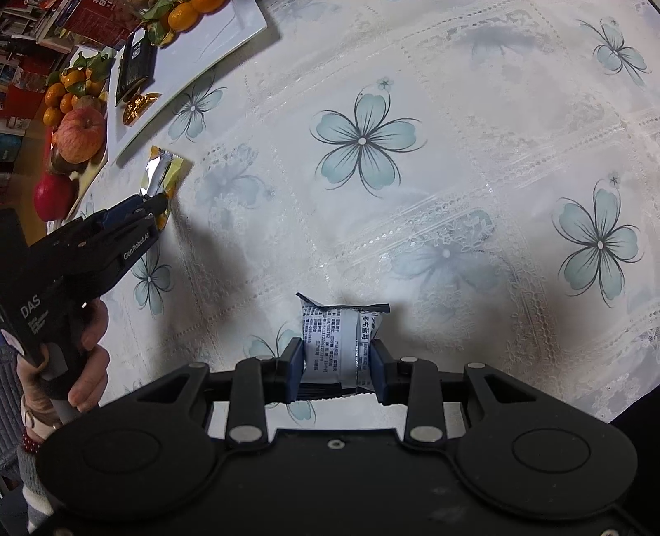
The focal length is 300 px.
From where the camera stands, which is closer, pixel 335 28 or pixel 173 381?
pixel 173 381

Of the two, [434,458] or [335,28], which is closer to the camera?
[434,458]

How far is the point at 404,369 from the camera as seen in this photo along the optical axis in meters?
0.098

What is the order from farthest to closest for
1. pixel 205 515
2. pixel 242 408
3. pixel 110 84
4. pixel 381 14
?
pixel 110 84 > pixel 381 14 > pixel 242 408 > pixel 205 515

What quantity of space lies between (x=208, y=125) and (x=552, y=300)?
0.313 m

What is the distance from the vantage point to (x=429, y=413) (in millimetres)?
64

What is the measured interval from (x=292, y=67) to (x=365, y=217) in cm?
14.7

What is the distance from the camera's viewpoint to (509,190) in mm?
172

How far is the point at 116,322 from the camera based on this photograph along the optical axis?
12.25 inches

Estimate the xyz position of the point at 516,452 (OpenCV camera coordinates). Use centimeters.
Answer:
(3.5, 3.6, 4.5)

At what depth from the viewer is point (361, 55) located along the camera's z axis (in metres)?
0.198

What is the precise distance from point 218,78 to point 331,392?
29.2 centimetres

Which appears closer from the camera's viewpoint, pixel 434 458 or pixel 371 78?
pixel 434 458

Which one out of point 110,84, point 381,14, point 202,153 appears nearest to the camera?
point 381,14

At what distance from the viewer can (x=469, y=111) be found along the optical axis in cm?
17.6

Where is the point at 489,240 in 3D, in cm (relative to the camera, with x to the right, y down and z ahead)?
(9.5, -1.9, 17.8)

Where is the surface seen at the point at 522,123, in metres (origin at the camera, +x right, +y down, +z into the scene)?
(0.125, -0.100, 0.164)

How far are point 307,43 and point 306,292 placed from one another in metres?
0.212

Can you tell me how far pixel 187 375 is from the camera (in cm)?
8.1

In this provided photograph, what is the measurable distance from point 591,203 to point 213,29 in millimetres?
390

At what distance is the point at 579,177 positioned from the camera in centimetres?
15.3

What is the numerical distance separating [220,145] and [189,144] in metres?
0.042

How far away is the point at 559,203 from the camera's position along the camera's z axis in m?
0.160
